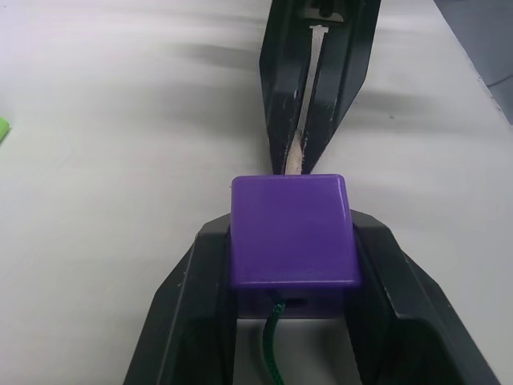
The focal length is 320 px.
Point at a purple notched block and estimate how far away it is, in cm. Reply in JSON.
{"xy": [294, 250], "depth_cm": 6.9}
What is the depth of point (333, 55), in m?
0.105
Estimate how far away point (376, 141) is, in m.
0.119
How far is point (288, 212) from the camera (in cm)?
7.4
